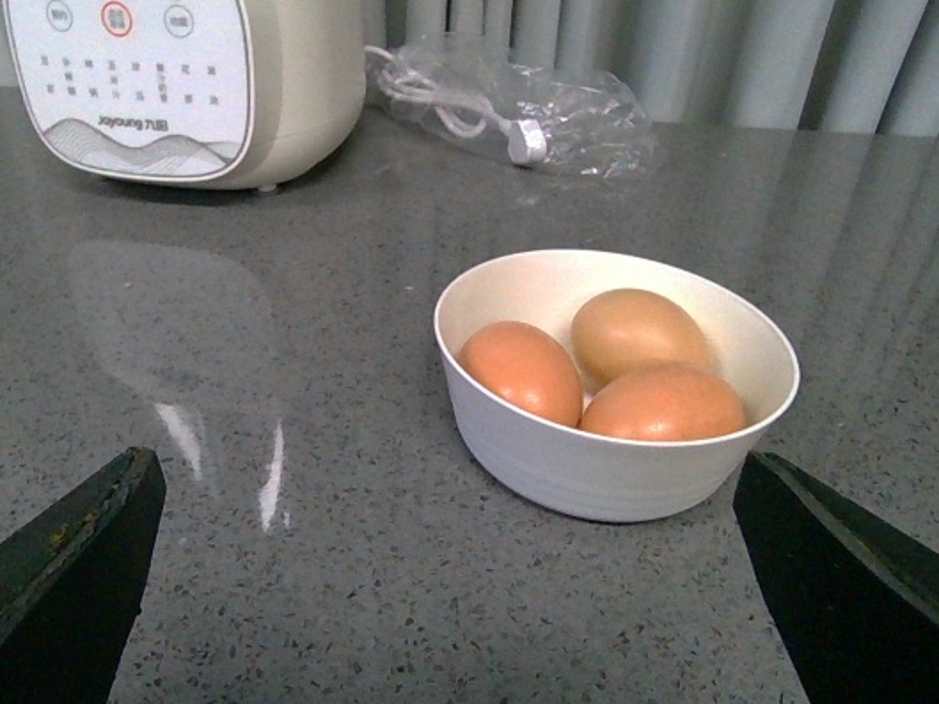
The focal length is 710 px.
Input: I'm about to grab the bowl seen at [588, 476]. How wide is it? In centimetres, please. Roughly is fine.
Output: ~11 cm
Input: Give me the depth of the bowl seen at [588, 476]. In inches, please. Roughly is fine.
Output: ~8 in
